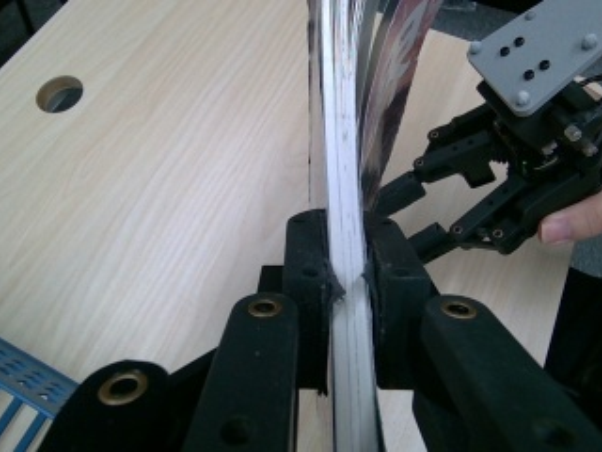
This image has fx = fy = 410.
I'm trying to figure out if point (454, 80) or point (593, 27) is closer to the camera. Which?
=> Point (593, 27)
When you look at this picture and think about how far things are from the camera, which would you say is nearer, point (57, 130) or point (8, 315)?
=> Point (8, 315)
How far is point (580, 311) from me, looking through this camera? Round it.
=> Approximately 38 cm
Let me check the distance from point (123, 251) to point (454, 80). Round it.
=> Approximately 36 cm
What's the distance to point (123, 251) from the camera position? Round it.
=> Approximately 36 cm
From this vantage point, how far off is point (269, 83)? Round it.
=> Approximately 42 cm
